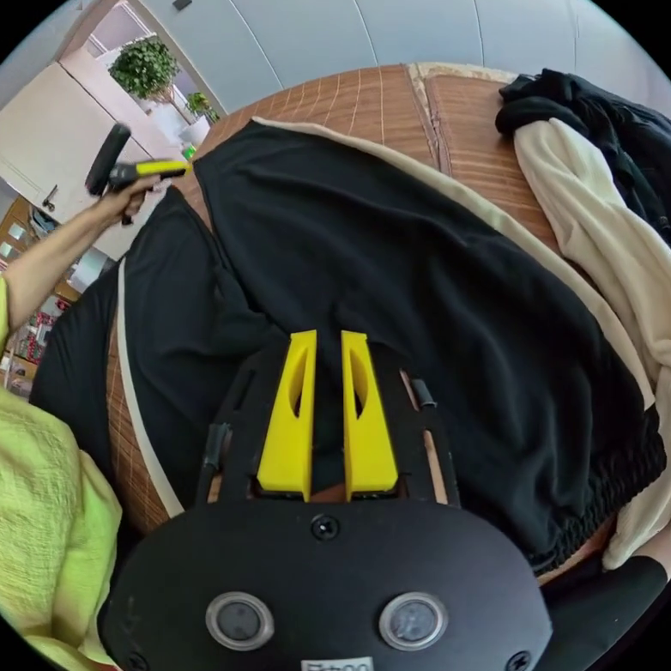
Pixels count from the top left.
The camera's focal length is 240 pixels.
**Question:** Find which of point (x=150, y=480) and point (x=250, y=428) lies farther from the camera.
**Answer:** Point (x=150, y=480) is the farther one.

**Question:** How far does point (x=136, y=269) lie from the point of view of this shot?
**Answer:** Maybe 41.0 centimeters.

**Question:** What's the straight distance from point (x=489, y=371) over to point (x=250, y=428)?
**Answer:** About 16.4 centimeters.

